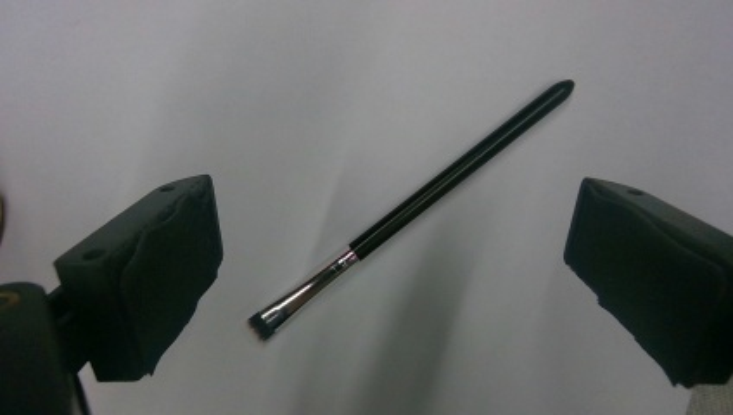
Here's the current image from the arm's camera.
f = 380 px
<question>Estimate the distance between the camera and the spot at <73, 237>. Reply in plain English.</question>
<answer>From the viewpoint of this photo, the spot at <73, 237> is 0.140 m away.</answer>
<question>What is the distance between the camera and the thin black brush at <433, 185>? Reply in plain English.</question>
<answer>Measured from the camera, the thin black brush at <433, 185> is 0.141 m away.</answer>
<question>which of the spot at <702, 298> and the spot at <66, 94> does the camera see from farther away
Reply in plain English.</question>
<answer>Seen from the camera, of the spot at <702, 298> and the spot at <66, 94> the further one is the spot at <66, 94>.</answer>
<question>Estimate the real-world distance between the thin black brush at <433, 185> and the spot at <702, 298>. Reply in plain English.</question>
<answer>Between the thin black brush at <433, 185> and the spot at <702, 298>, the distance is 0.089 m.</answer>
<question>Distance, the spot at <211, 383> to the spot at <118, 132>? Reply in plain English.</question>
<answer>The estimated distance from the spot at <118, 132> to the spot at <211, 383> is 0.101 m.</answer>
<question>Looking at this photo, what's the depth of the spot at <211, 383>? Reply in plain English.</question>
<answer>The picture puts the spot at <211, 383> at a depth of 0.137 m.</answer>
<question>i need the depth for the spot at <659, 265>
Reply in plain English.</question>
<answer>From the lens, the spot at <659, 265> is about 0.068 m away.</answer>
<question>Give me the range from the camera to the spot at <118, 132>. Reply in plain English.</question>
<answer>The camera is separated from the spot at <118, 132> by 0.142 m.</answer>
